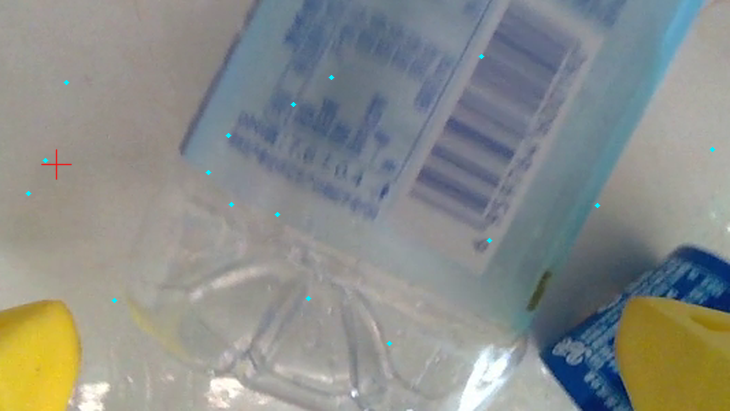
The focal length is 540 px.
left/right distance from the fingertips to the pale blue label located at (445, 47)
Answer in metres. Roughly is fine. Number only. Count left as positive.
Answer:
-0.02
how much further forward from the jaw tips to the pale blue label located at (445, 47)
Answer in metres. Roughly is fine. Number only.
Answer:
0.05
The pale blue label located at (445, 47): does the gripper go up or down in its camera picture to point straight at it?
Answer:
up
